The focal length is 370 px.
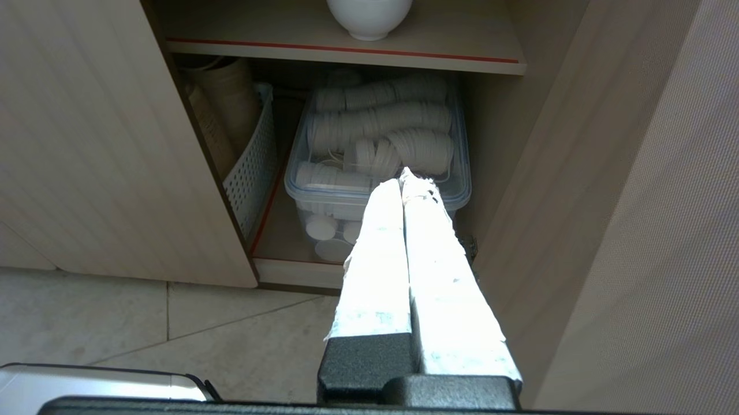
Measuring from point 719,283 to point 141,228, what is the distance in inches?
28.09

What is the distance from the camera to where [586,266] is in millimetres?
326

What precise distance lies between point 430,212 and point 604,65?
0.28 m

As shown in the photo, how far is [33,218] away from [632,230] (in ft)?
2.76

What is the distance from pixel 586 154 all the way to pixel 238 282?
0.65 m

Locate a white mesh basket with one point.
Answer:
[251, 173]

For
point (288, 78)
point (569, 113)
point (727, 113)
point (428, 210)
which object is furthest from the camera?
point (288, 78)

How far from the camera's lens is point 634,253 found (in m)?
0.27

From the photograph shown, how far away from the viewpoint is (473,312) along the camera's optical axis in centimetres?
7.7

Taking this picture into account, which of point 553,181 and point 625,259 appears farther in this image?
point 553,181

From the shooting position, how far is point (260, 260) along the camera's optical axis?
0.73 m

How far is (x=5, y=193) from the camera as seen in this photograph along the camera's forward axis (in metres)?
0.57

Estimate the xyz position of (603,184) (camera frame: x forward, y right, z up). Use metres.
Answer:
(0.301, 0.193, 0.022)

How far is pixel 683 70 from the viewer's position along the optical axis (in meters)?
0.22

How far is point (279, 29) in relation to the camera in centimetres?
50.7

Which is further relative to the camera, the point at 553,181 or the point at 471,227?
the point at 471,227

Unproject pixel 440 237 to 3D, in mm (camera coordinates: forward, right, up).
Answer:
(98, 19, -7)

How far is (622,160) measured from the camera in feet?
0.91
